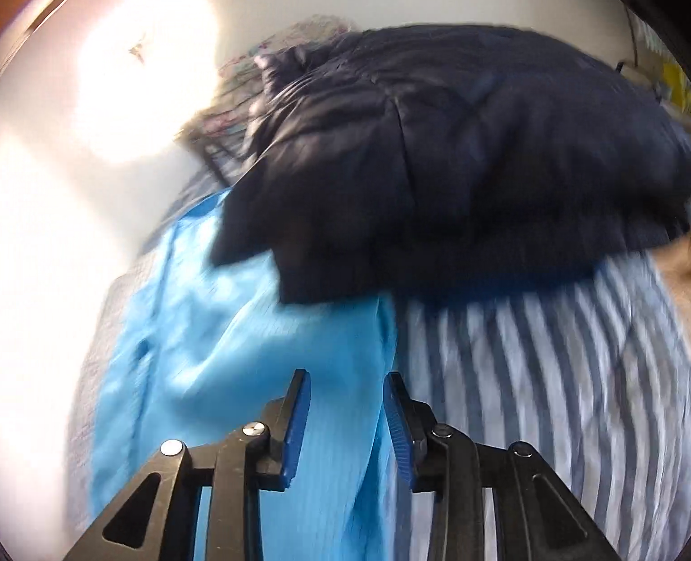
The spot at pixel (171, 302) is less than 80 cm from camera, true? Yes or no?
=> yes
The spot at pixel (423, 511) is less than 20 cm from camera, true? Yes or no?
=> yes
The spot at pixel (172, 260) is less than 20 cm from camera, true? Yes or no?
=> no
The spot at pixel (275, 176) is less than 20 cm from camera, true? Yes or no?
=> yes
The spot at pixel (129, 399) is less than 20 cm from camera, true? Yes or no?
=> no
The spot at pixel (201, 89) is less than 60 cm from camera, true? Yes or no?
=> no
